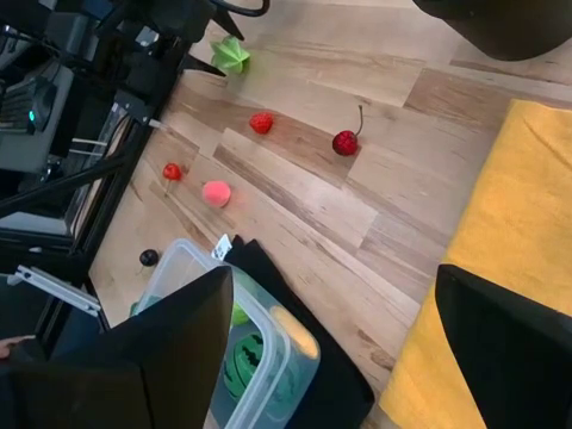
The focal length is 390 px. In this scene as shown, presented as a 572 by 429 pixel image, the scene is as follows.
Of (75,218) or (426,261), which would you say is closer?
(426,261)

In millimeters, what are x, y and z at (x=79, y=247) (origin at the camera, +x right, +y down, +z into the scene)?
(-388, 61, 742)

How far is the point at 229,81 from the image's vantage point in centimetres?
54.6

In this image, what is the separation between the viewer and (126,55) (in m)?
0.634

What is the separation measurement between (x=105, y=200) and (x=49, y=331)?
0.274 m

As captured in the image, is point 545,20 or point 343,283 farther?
point 343,283

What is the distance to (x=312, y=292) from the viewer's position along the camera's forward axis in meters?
0.347

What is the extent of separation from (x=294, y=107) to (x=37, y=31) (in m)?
0.387

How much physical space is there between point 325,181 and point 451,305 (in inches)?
11.04

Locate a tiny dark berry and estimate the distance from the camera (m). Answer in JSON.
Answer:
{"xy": [148, 257], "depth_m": 0.546}

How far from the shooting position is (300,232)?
1.233ft

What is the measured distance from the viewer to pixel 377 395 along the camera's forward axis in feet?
0.917

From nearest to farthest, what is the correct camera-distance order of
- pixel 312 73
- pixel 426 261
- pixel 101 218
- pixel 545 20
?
pixel 545 20
pixel 426 261
pixel 312 73
pixel 101 218

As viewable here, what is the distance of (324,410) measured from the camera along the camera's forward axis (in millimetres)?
297

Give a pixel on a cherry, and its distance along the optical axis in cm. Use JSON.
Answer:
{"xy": [344, 142], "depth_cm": 34.7}

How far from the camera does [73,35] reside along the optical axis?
21.40 inches

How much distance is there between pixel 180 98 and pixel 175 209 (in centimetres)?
20.2

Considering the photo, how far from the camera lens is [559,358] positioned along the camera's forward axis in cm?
6.0

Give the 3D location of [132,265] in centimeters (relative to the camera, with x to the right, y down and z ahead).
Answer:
(-23.6, 7.8, 60.7)
